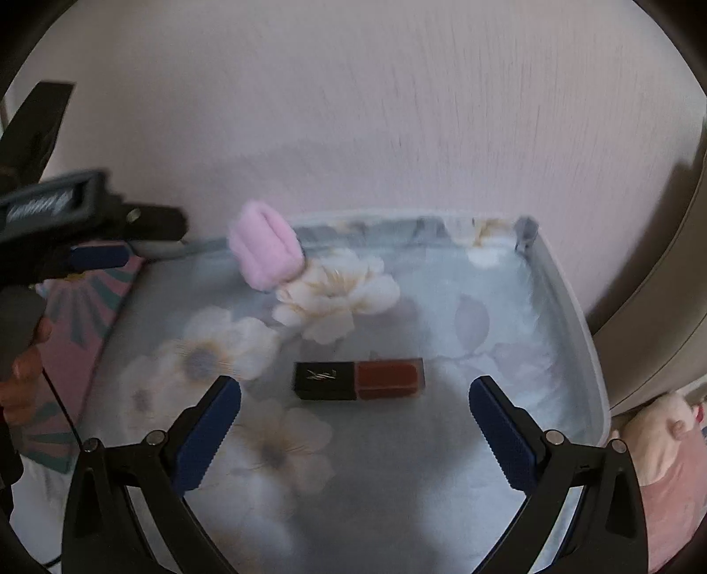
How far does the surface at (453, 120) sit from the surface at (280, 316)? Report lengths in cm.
The estimated distance from the surface at (453, 120) to the surface at (280, 316) is 20.6 cm.
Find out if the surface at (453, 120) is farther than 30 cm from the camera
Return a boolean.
False
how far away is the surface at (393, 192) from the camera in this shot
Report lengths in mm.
From the lens, the surface at (393, 192) is about 207 mm away.
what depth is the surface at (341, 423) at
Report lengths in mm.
The distance between the lens and the surface at (341, 423) is 168 mm.
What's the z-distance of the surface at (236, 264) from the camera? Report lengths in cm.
The surface at (236, 264) is at a depth of 27.2 cm.
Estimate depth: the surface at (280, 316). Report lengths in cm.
Along the camera's viewing axis, the surface at (280, 316) is 22.8 cm out.
